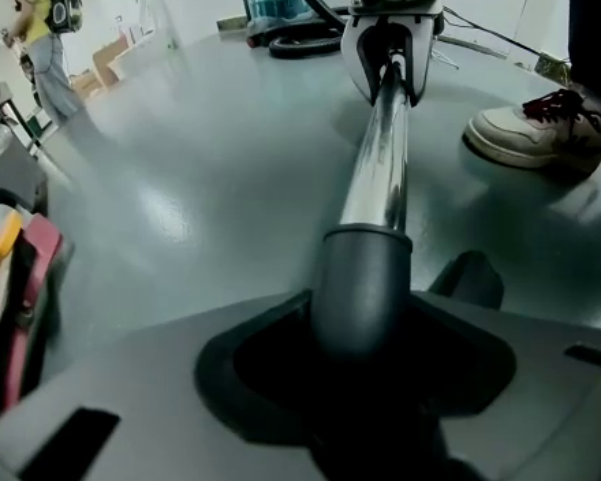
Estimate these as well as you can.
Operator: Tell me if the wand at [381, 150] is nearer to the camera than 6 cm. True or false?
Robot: false
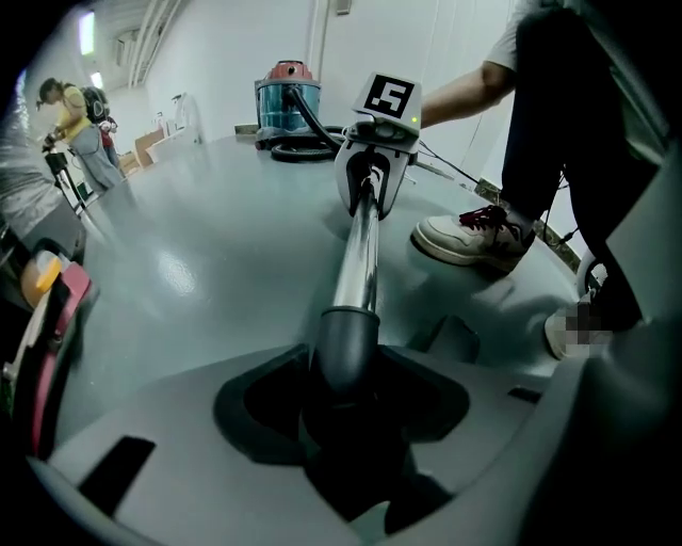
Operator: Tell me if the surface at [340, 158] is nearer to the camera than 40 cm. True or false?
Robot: true
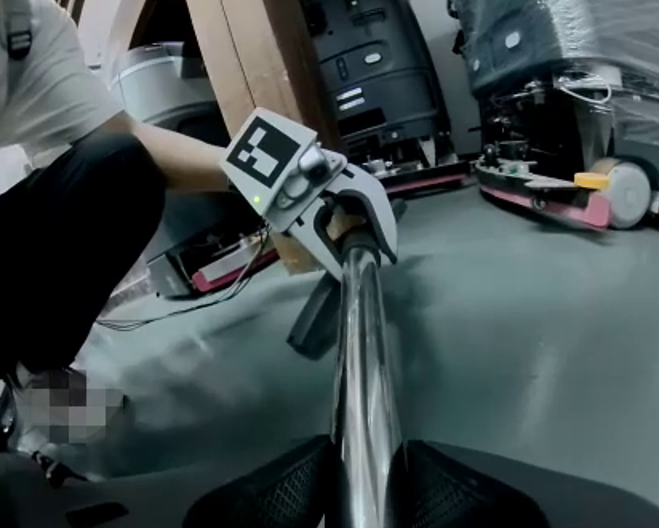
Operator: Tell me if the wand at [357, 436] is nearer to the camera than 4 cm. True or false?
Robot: false
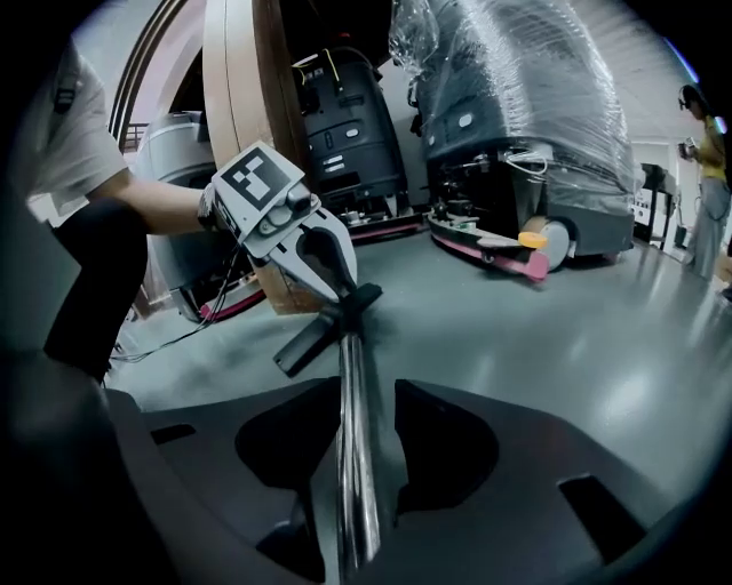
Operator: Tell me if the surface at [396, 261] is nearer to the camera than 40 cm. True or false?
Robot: false
